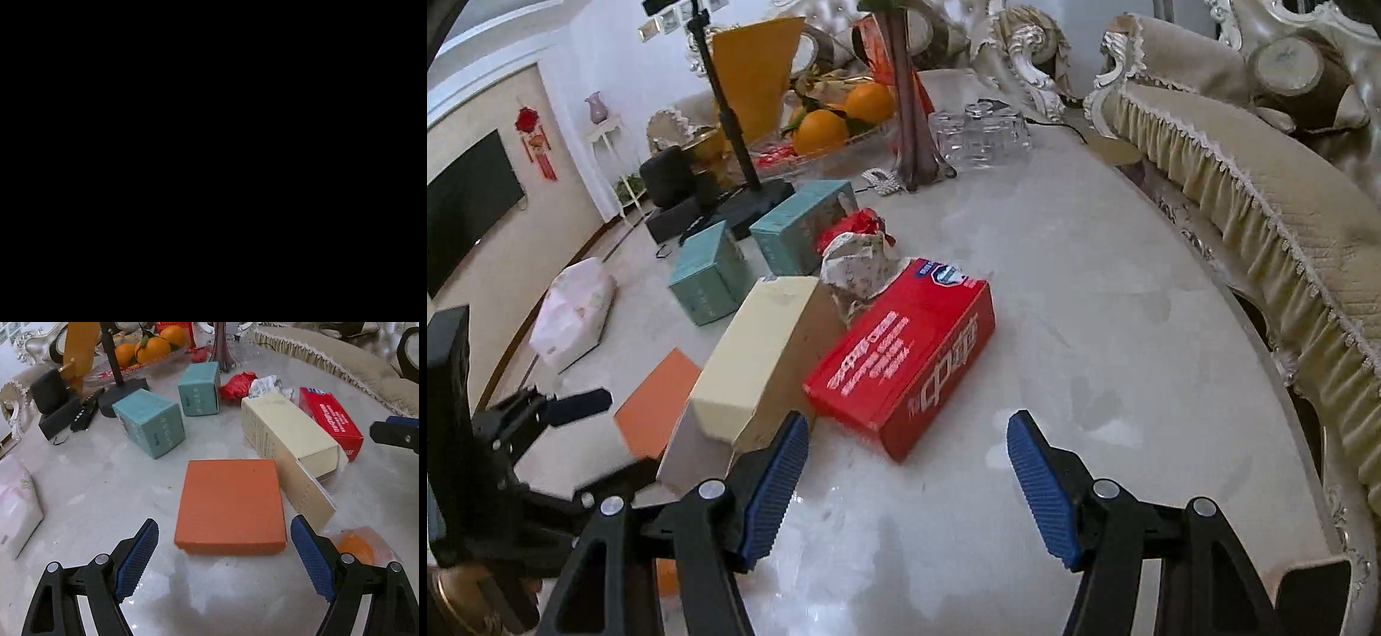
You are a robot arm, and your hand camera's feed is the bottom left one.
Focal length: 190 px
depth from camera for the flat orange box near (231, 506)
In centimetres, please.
12.5 cm from the camera.

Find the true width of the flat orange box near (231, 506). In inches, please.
About 2.8 in.

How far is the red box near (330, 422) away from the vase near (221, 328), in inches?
roughly 11.4 in

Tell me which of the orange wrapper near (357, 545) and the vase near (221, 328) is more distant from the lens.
The vase is farther.

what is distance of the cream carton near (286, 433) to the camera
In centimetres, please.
Its depth is about 14.3 cm.

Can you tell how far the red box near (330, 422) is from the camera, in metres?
The red box near (330, 422) sits about 0.168 m away.

